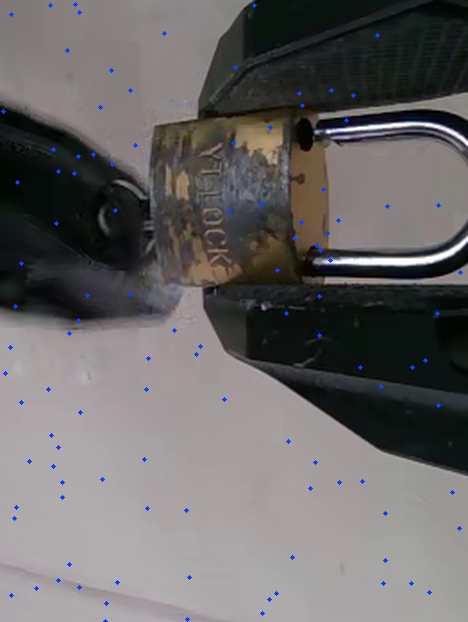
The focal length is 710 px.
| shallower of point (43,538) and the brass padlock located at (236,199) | the brass padlock located at (236,199) |
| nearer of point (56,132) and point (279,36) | point (279,36) |
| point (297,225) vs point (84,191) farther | point (84,191) |
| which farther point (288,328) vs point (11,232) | point (11,232) |
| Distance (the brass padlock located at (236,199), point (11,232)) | 1.5 inches |
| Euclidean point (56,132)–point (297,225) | 1.9 inches |
